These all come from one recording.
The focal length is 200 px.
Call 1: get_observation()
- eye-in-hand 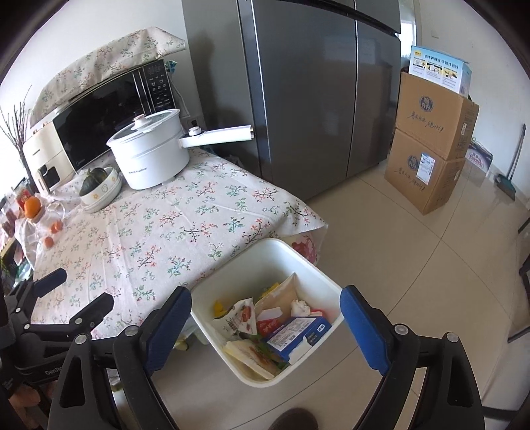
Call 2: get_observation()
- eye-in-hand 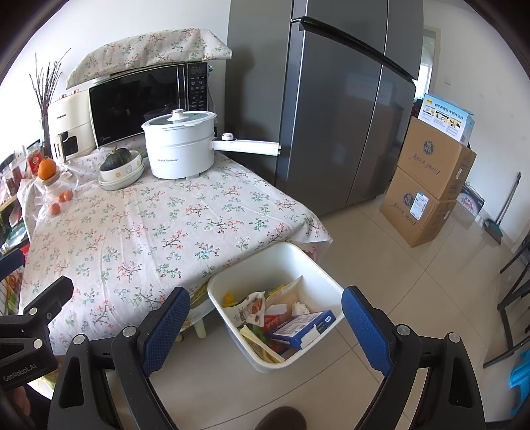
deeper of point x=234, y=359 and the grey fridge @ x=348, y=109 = grey fridge @ x=348, y=109
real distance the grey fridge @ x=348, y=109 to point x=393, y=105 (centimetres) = 35.8
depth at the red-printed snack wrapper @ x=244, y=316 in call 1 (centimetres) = 37.9
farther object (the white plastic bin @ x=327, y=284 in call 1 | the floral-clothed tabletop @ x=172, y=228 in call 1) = floral-clothed tabletop
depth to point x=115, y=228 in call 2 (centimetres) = 39.9
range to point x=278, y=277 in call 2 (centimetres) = 52.3
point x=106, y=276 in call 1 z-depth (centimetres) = 32.5
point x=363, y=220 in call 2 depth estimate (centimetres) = 100.4
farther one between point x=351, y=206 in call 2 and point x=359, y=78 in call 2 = point x=351, y=206 in call 2
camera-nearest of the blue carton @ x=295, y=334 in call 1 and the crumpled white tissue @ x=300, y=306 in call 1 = blue carton
